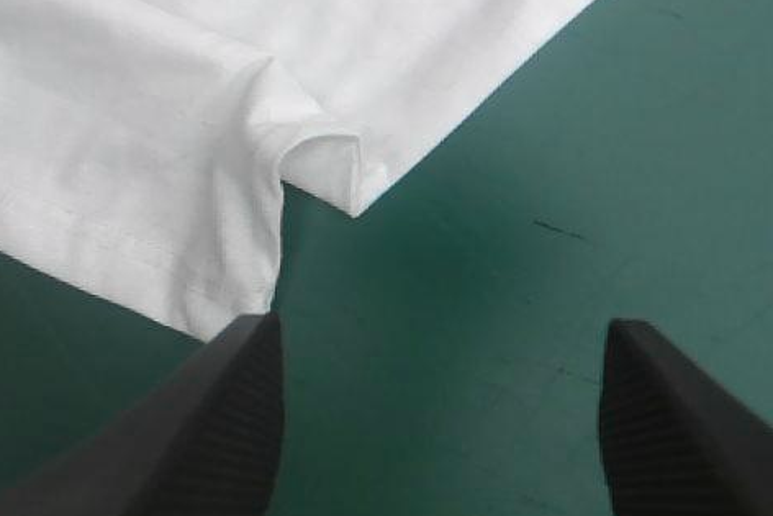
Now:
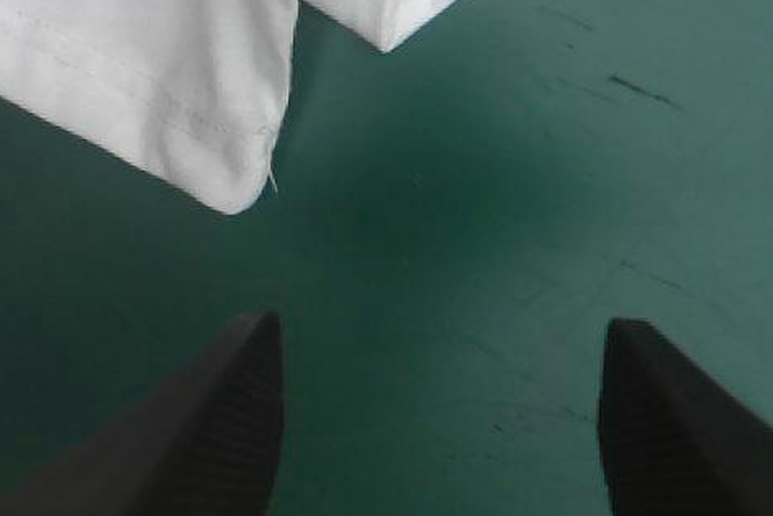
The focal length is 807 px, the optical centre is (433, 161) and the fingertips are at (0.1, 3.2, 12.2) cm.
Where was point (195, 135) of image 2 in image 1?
[209, 296]
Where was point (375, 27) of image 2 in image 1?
[345, 199]
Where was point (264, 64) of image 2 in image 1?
[261, 238]
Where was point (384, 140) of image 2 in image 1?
[358, 288]
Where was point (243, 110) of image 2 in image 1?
[245, 275]
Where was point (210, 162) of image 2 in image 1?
[222, 317]
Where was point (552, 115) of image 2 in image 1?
[491, 254]
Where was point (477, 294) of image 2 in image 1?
[445, 405]
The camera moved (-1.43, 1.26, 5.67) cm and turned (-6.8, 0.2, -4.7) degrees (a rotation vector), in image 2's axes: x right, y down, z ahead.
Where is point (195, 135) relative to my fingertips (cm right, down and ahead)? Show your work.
Same point in image 1: (209, 296)
Lens distortion: small
Corrected for the turn = (209, 296) rotated by (6.8, -0.2, 4.7) degrees = (202, 181)
Disparity in y = 181 − 135 = 46 px
Pixels from centre = 181 − 161 = 20 px
Depth = (focal length × move down − pixels from centre × move ahead) ÷ disparity = (807 × 1.26 − 20 × 5.67) ÷ 46 = (1016.82 − 113.4) ÷ 46 = 903.42 ÷ 46 = 19.6 cm
Right of the camera = (x − centre x) × depth ÷ focal length = (195 − 433) × 19.6 ÷ 807 = -5.8 cm
Down from the camera = (y − centre y) × depth ÷ focal length = (135 − 161) × 19.6 ÷ 807 = -0.6 cm
Offset = (right, down, depth) − fingertips = (-5.8, -0.6, 19.6) − (0.1, 3.2, 12.2) = (-5.9, -3.8, 7.4) cm
Is that point where the fingertips would close? no
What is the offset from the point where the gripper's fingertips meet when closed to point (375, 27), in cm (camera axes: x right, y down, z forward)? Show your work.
Same point in image 1: (345, 199)
Lens distortion: small
Corrected for the turn = (345, 199) rotated by (6.8, -0.2, 4.7) degrees = (343, 96)
Disparity in y = 96 − 27 = 69 px
Pixels from centre = 96 − 161 = -65 px
Depth = (focal length × move down − pixels from centre × move ahead) ÷ disparity = (807 × 1.26 − (-65) × 5.67) ÷ 69 = (1016.82 − (-368.55)) ÷ 69 = 1385.37 ÷ 69 = 20.1 cm
Right of the camera = (x − centre x) × depth ÷ focal length = (375 − 433) × 20.1 ÷ 807 = -1.4 cm
Down from the camera = (y − centre y) × depth ÷ focal length = (27 − 161) × 20.1 ÷ 807 = -3.3 cm
Offset = (right, down, depth) − fingertips = (-1.4, -3.3, 20.1) − (0.1, 3.2, 12.2) = (-1.5, -6.5, 7.9) cm
Is that point where the fingertips would close? no
